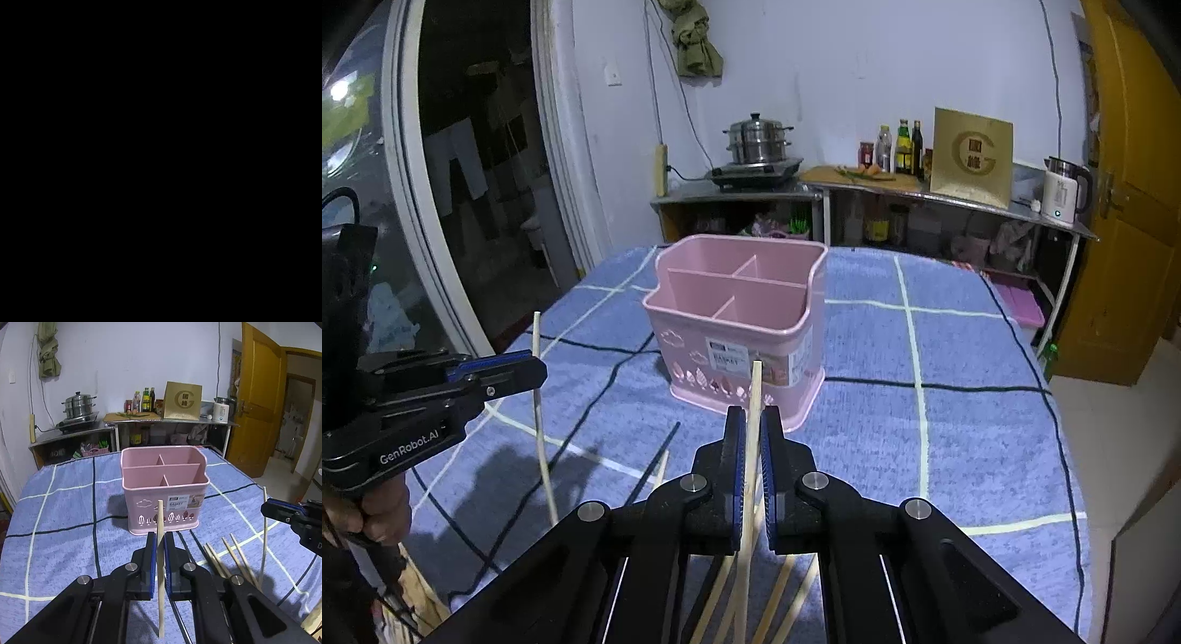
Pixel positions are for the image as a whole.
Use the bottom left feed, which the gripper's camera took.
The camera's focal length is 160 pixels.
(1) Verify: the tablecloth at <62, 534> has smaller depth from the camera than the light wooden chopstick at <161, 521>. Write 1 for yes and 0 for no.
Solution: 0
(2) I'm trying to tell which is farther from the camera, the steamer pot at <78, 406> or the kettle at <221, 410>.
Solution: The kettle, it's more distant.
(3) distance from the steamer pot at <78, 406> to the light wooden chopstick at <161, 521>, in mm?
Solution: Estimated: 1283 mm.
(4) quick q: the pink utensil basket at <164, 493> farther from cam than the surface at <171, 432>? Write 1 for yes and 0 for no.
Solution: 0
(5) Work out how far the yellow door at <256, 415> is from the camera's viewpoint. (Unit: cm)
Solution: 135.3 cm from the camera.
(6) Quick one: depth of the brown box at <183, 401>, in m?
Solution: 1.090 m, roughly.
